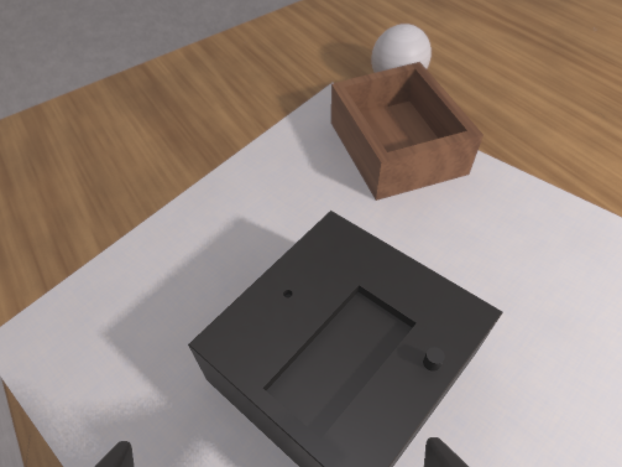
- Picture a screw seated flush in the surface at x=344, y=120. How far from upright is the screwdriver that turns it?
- 90°
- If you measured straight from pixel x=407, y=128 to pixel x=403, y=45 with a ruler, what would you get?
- 5.9 cm
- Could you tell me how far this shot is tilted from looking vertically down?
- 39°
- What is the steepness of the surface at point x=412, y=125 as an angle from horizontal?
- 0°
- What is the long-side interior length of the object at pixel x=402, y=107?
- 7.0 cm
